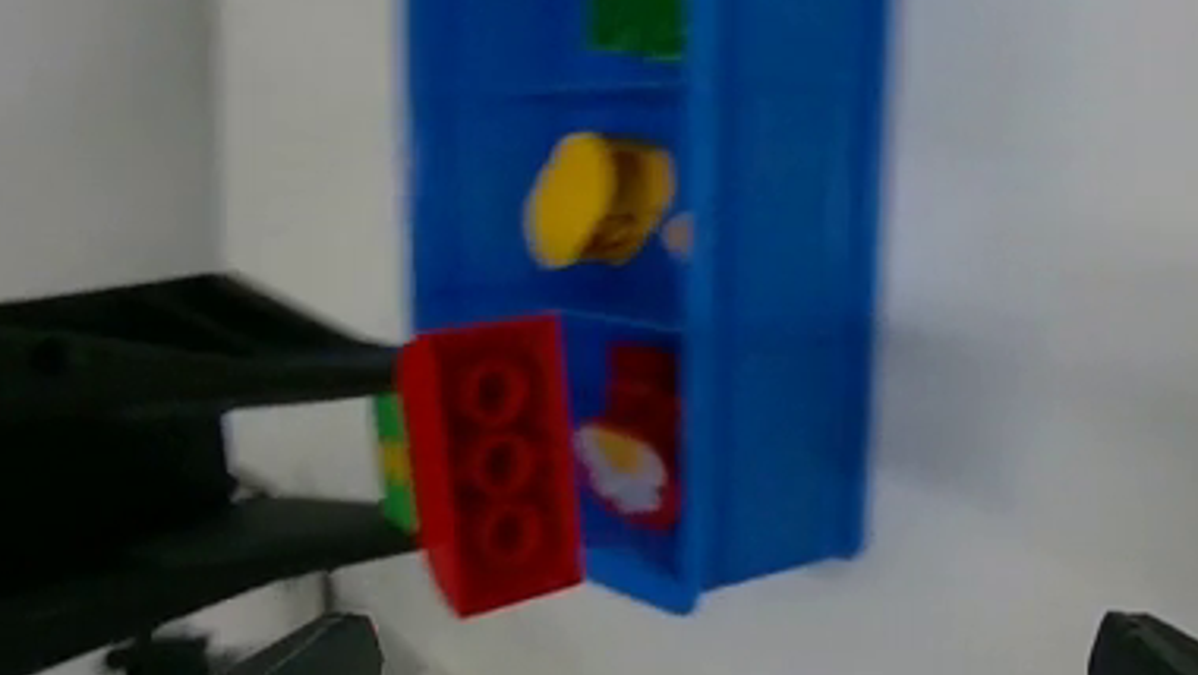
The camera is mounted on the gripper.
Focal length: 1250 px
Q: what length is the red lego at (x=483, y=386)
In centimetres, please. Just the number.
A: 6.2
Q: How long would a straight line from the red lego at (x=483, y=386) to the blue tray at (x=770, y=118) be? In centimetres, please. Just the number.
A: 16.9
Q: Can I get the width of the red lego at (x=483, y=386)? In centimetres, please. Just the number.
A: 3.5
